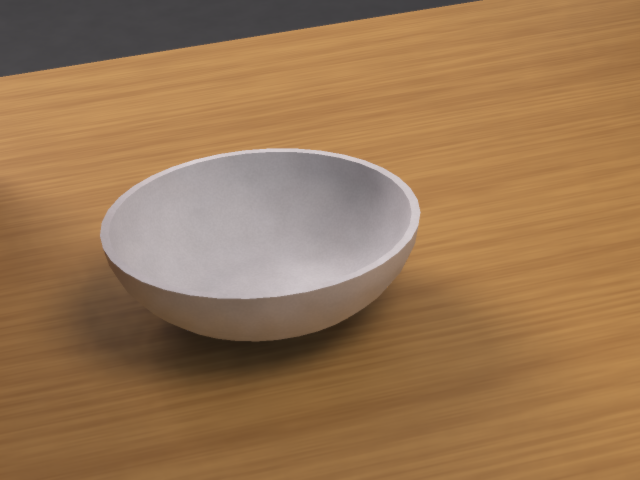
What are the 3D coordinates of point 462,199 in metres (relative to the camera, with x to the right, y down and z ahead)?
(0.056, -0.016, 0.659)

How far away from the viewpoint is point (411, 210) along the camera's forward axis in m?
0.58

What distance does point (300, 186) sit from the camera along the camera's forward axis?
629 mm

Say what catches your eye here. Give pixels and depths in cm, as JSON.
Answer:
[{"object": "bowl", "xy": [261, 241], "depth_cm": 62.5}]

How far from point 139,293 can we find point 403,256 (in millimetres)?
89

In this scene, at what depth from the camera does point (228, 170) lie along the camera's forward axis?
0.63 m

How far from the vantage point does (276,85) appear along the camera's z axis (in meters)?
0.77

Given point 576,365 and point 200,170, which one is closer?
point 576,365

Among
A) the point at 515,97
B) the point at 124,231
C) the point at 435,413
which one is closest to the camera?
the point at 435,413

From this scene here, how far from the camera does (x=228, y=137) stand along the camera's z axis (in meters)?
0.72

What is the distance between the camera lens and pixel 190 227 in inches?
24.47

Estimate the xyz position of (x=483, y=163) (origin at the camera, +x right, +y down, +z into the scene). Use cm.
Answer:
(6.7, -3.1, 68.6)

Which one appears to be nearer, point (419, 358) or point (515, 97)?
point (419, 358)

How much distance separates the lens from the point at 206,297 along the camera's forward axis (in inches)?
21.12

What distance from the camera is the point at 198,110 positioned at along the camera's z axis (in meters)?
0.75

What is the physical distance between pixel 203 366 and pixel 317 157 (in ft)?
0.34

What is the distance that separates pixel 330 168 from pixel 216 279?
6.1 cm

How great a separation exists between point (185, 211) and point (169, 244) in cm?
1.6
